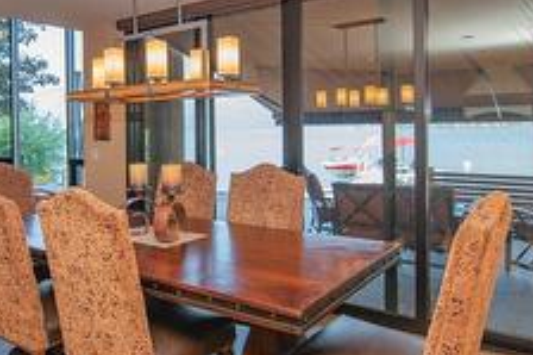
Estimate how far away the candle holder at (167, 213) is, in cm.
248.2
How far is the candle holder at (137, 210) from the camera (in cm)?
303.8
